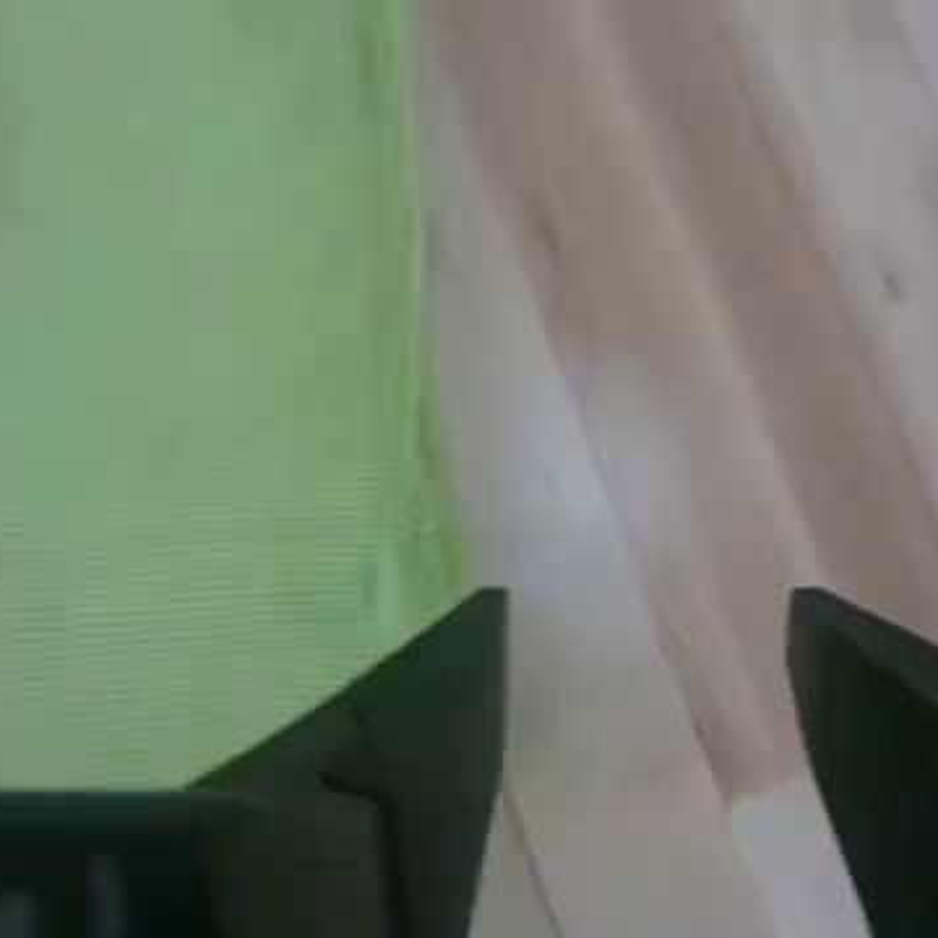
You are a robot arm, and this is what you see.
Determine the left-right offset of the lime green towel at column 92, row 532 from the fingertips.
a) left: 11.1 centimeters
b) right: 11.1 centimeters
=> a
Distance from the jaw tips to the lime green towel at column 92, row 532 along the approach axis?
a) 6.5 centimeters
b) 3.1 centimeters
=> a
